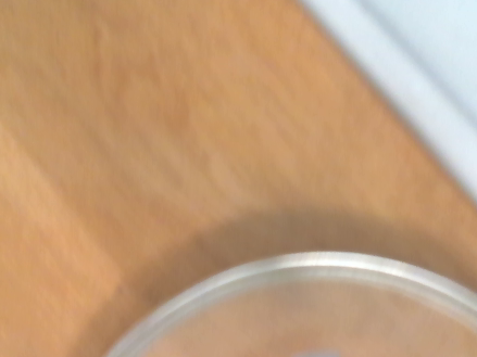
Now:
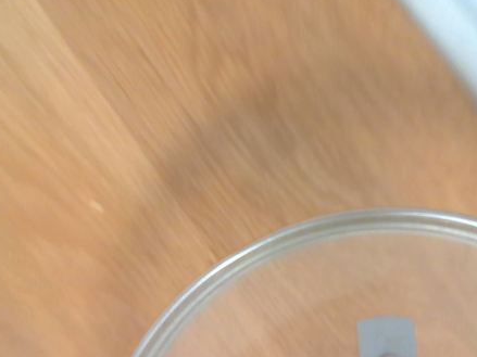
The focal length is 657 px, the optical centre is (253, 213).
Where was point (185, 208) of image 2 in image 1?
[89, 232]
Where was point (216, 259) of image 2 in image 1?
[128, 288]
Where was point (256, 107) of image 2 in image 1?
[167, 123]
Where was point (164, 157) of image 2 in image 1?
[66, 178]
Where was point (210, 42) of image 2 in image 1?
[115, 56]
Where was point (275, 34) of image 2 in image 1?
[185, 47]
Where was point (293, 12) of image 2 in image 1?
[204, 25]
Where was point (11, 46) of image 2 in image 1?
out of view
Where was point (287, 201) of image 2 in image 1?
[201, 221]
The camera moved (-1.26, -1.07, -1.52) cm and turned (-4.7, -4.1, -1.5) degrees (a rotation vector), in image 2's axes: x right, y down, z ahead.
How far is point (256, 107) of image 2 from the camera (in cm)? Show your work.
Match in image 1: (167, 123)
Lens distortion: small
With the camera's turn undone = (167, 123) rotated by (4.7, 4.1, 1.5) degrees = (217, 66)
Parallax in y = 66 - 107 = -41 px
Pixels from centre = 66 - 213 = -147 px
Depth = (focal length · move down - pixels from centre · move ahead) / parallax = (657 · (-1.07) - (-147) · (-1.52)) / (-41) = (-702.99 - 223.44) / (-41) = -926.43 / (-41) = 22.6 cm
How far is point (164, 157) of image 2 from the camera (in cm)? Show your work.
Match in image 1: (66, 178)
Lens distortion: small
With the camera's turn undone = (66, 178) rotated by (4.7, 4.1, 1.5) degrees = (116, 120)
Parallax in x = 116 - 164 = -48 px
Pixels from centre = 116 - 253 = -137 px
Depth = (focal length · move right - pixels from centre · move ahead) / parallax = (657 · (-1.26) - (-137) · (-1.52)) / (-48) = (-827.82 - 208.24) / (-48) = -1036.06 / (-48) = 21.6 cm
